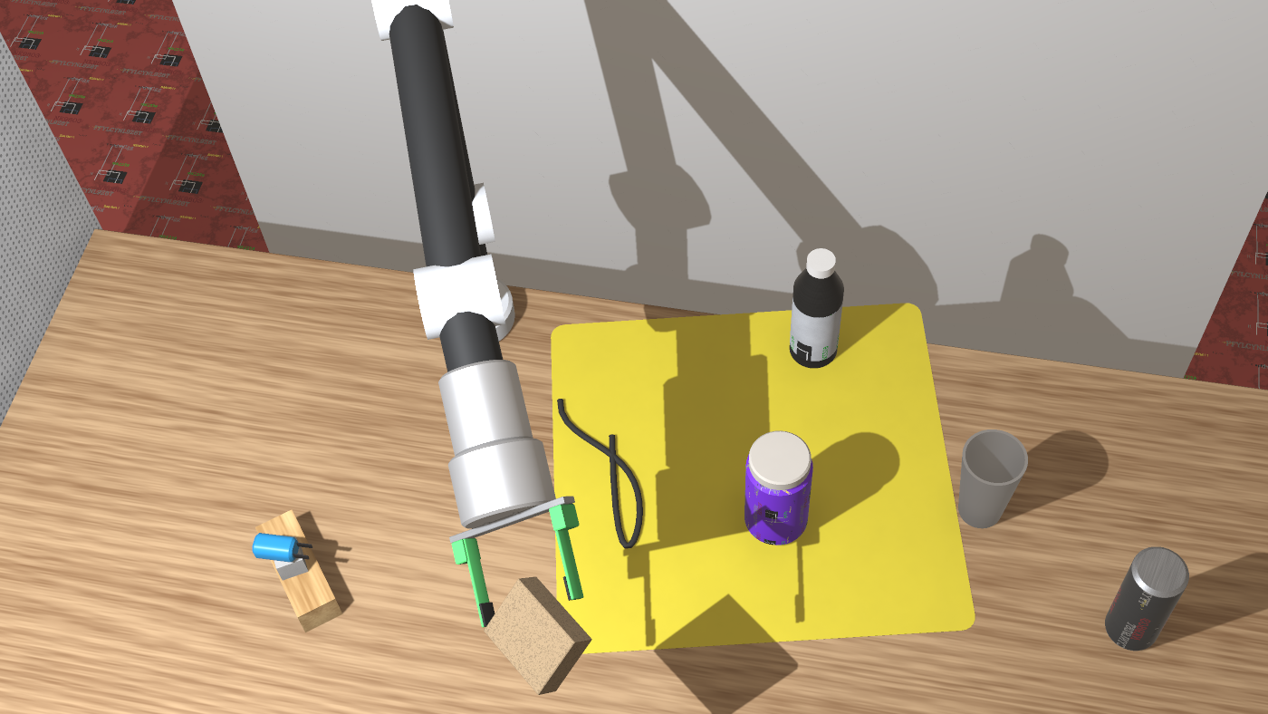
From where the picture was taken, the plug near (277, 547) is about 1.6 m away.
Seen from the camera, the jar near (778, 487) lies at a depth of 1.6 m.
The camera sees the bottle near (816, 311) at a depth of 1.7 m.
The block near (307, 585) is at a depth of 1.6 m.
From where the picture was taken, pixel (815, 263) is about 1.7 m away.
